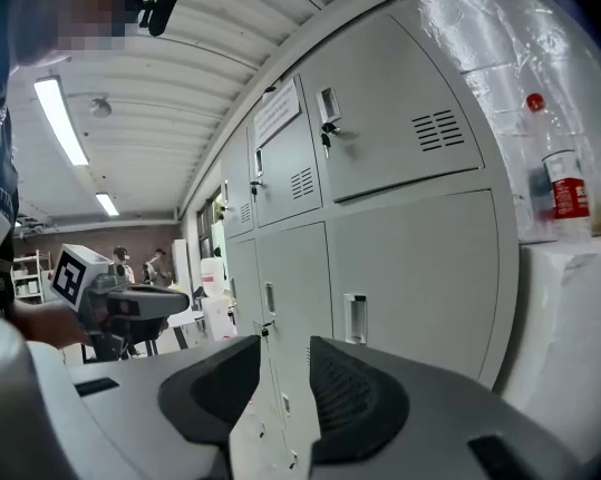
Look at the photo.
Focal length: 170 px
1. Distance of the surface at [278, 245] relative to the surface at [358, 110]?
14.8 inches
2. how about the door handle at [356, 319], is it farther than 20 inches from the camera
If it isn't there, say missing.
no
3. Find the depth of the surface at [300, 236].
16.3 inches
